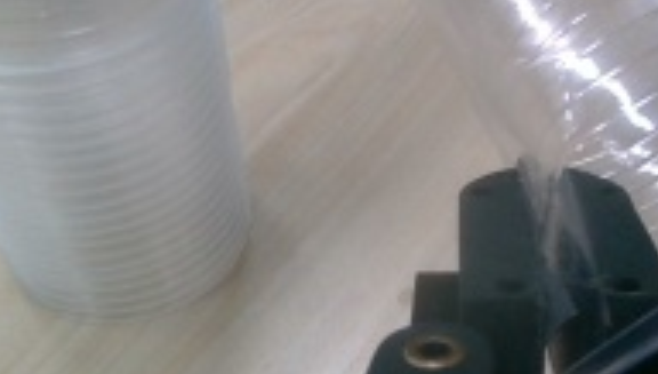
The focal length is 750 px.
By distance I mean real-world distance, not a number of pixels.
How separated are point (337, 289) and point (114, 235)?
6.7 cm

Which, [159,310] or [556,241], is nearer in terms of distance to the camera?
[556,241]

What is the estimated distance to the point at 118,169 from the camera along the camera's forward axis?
18.2cm

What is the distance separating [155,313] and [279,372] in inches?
1.57

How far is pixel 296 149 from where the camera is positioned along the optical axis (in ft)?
0.881

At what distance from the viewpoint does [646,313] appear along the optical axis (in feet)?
0.246

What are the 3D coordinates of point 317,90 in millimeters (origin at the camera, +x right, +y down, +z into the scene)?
(-3, -36, 289)

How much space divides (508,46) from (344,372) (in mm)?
119

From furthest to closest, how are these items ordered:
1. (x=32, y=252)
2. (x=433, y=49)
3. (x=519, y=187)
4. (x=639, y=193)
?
(x=433, y=49)
(x=32, y=252)
(x=519, y=187)
(x=639, y=193)

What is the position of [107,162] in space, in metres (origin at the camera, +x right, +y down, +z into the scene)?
(-0.049, -0.005, 0.180)

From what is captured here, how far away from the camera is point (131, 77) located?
167 mm

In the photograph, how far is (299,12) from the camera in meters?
0.321

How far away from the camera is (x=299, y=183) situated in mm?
258

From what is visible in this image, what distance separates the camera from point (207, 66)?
0.184 m

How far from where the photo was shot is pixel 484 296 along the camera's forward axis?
3.04 inches

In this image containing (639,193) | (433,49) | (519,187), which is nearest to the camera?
(639,193)

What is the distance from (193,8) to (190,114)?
26mm

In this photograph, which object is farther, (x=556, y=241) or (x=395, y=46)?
(x=395, y=46)

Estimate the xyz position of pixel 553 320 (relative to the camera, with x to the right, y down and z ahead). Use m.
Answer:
(0.026, 0.015, 0.083)

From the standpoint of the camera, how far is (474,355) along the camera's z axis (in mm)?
70

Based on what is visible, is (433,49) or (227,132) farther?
(433,49)

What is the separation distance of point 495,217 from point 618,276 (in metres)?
0.020

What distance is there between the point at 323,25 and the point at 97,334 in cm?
15.6
